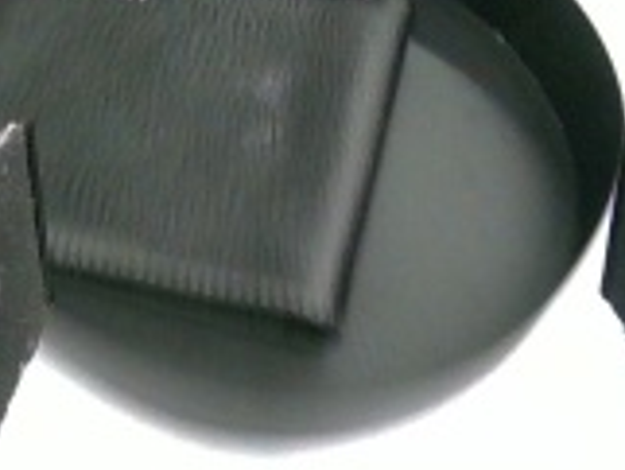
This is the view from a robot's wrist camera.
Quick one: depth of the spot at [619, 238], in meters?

0.120

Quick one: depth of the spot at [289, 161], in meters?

0.195

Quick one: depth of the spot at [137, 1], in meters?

0.218

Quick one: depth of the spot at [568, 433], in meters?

0.187

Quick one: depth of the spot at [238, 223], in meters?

0.186

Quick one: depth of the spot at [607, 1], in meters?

0.258

